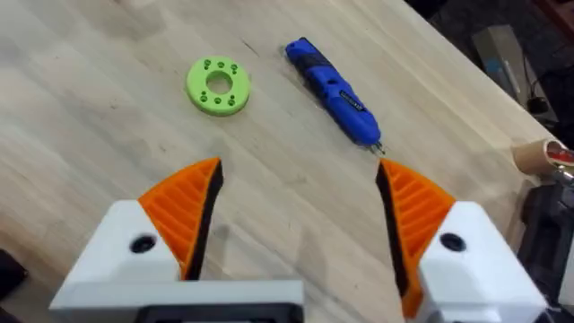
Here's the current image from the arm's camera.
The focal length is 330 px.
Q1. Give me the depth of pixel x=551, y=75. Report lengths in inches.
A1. 77.4 in

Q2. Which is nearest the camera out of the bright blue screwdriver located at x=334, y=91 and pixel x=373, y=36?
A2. the bright blue screwdriver located at x=334, y=91

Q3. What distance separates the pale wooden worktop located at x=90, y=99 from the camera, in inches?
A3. 17.2 in

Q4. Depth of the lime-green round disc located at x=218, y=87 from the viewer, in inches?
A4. 19.1 in

